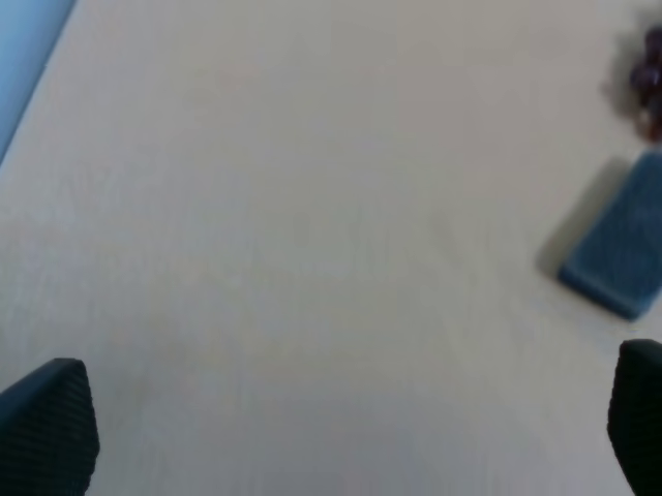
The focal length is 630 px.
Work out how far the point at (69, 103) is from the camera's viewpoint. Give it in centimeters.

46.3 cm.

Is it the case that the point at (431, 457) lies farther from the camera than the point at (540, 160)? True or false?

False.

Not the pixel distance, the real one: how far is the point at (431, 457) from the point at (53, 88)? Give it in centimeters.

37.0 cm.

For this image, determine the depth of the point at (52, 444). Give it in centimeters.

10.4 cm.

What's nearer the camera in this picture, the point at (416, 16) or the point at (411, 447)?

The point at (411, 447).

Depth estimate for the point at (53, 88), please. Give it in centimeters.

46.9 cm.

